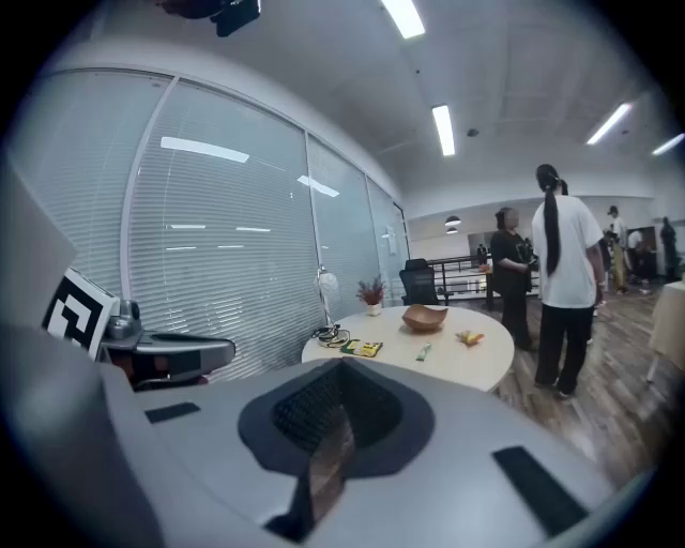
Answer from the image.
### I'm wondering how far the point at 279,259 is from the point at 451,203. (Unit: metres) Answer in JSON.
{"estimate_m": 3.78}

### Give me the difference in range between the point at 381,194 and the point at 279,259, the first being farther. (Unit: metres) Answer in JSON.
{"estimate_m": 1.55}

### Give the depth of the point at 284,317 relative to the camera. (Unit: metres) Answer in JSON.
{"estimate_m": 0.90}

### The point at 451,203 vs the point at 353,262: is the first one farther from the camera? Answer in JSON.
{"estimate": true}

### Which is at a greater distance from the camera, the point at 347,395 or the point at 334,163? Answer in JSON.
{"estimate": "point at 334,163"}

